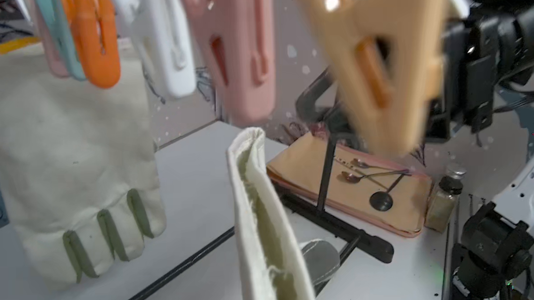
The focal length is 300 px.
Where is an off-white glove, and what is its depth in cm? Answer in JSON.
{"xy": [73, 145], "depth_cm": 26.9}
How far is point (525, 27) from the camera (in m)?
0.207
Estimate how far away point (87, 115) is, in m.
0.269
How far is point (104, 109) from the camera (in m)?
0.276
